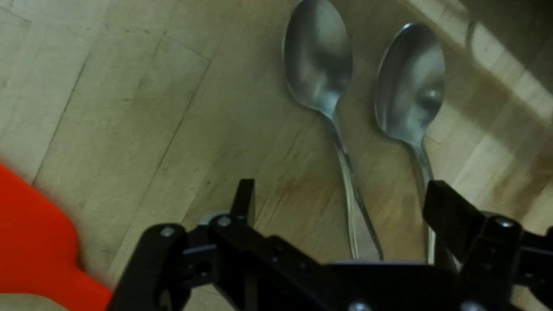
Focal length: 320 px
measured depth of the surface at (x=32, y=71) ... 13.5 cm
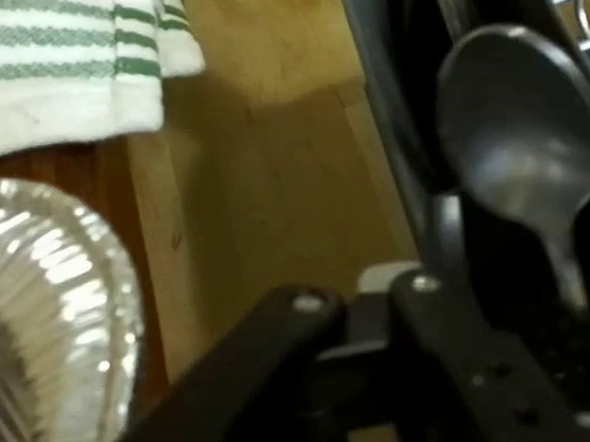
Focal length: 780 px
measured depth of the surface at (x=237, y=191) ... 40.1 cm
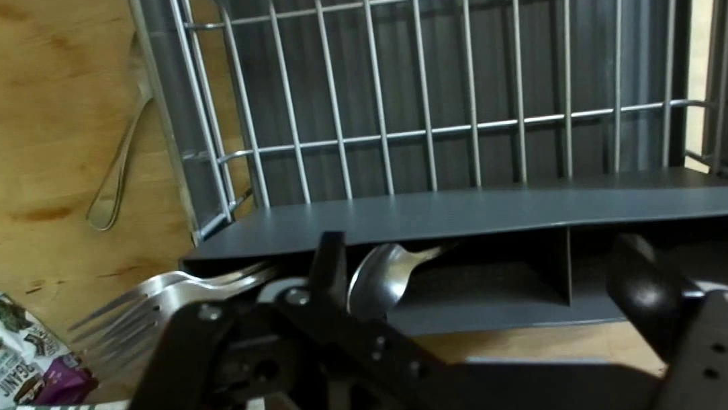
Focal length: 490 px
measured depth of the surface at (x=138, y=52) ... 38.4 cm
